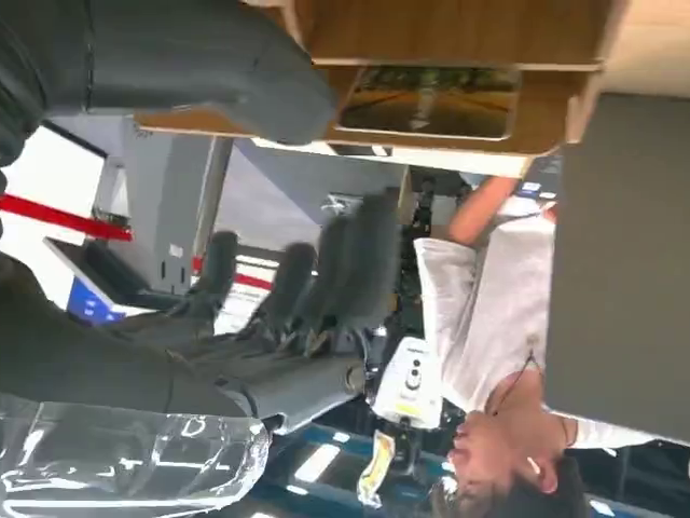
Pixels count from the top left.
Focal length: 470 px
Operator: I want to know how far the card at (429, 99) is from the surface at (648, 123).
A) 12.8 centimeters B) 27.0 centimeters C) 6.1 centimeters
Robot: B
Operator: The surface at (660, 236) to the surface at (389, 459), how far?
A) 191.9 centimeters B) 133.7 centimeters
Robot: A
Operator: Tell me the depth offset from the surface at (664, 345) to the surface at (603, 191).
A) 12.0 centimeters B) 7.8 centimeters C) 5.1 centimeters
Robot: C
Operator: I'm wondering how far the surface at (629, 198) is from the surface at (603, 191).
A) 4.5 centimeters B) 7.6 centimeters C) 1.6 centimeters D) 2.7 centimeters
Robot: C
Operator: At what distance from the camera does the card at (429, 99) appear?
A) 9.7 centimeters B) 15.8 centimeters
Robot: B
